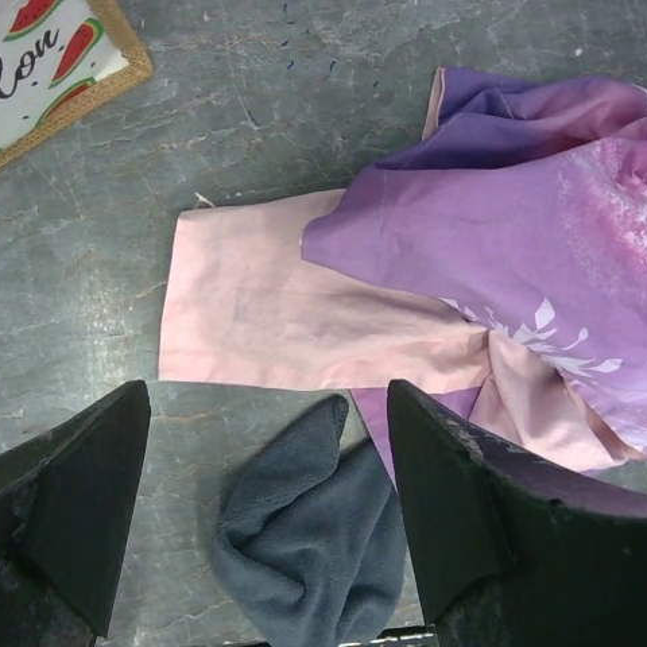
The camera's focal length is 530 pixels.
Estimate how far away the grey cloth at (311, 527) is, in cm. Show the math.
Physical span ≈ 15.1 cm
Endpoints: (255, 457), (387, 622)
Apparent span = √((387 − 255)² + (622 − 457)²) = 211 px
Distance = focal length × physical span / apparent span = 530 × 15.1 / 211 = 37.9 cm
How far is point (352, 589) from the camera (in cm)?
36.5
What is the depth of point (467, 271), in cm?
28.9
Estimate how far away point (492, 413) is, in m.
0.372
